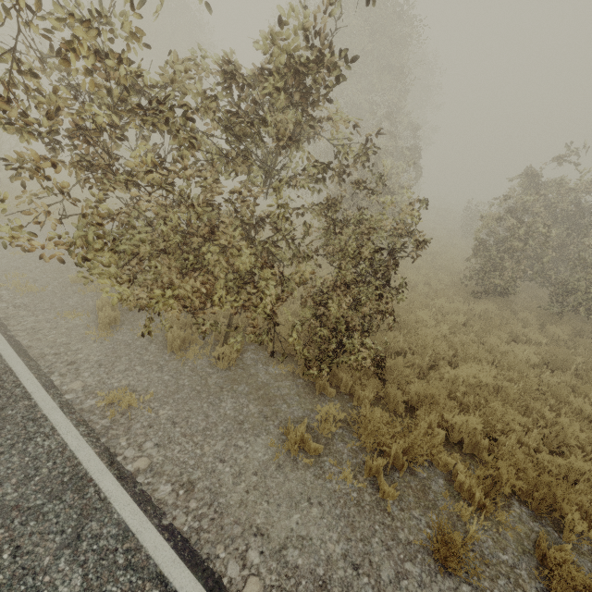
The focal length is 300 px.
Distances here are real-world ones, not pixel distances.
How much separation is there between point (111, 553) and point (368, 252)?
4.74 m

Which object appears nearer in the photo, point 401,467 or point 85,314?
point 401,467

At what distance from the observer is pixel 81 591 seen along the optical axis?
2.63 metres

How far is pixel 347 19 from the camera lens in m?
14.4

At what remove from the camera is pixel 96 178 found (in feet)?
11.9

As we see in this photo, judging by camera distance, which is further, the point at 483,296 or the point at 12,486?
the point at 483,296

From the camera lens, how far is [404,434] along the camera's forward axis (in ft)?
15.9

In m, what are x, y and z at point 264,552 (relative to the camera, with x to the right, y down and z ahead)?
(-0.35, 2.81, 3.24)

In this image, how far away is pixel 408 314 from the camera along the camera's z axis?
27.7 feet

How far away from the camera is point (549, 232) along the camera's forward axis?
31.0 feet

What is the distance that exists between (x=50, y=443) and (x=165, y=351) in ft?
7.75

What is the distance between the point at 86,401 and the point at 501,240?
12399mm

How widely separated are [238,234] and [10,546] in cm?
401

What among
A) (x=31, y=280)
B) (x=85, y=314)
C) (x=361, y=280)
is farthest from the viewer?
(x=31, y=280)

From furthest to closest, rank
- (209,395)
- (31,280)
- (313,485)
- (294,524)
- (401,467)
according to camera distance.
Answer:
1. (31,280)
2. (209,395)
3. (401,467)
4. (313,485)
5. (294,524)

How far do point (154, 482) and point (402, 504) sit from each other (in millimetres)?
3236

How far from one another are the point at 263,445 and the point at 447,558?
2559 mm

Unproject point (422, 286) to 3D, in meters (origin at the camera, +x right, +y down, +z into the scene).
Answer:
(4.74, -0.36, 11.12)

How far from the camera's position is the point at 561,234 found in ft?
38.4

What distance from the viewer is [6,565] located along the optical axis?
268 centimetres

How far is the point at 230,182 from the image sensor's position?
113 ft

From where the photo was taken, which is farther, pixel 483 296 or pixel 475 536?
pixel 483 296

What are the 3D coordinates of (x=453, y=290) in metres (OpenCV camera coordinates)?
(6.22, -0.20, 11.68)
